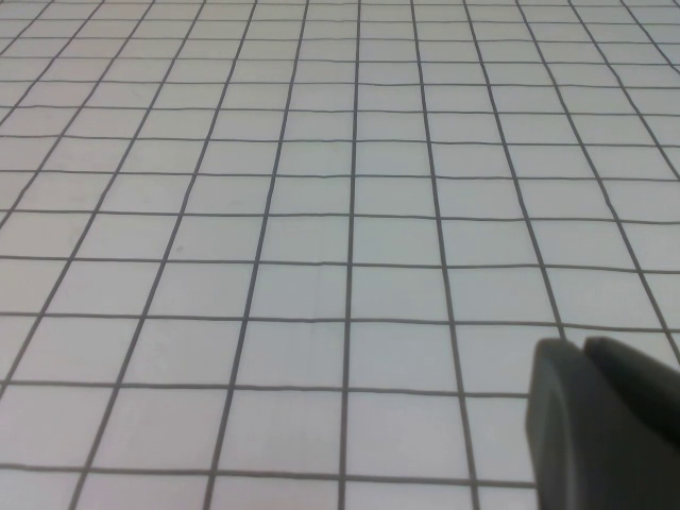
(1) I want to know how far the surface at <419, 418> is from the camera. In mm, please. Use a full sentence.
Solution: Seen from the camera, the surface at <419, 418> lies at a depth of 255 millimeters.
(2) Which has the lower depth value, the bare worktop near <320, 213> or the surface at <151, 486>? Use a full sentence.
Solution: Comparing how far the bare worktop near <320, 213> and the surface at <151, 486> are from the camera, the nearer is the surface at <151, 486>.
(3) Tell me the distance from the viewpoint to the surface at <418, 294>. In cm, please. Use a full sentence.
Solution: The depth of the surface at <418, 294> is 30.5 centimeters.
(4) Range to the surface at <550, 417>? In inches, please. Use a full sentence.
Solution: The camera is separated from the surface at <550, 417> by 4.1 inches.
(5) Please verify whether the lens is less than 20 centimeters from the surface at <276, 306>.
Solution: No
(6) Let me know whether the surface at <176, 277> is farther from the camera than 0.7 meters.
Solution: No
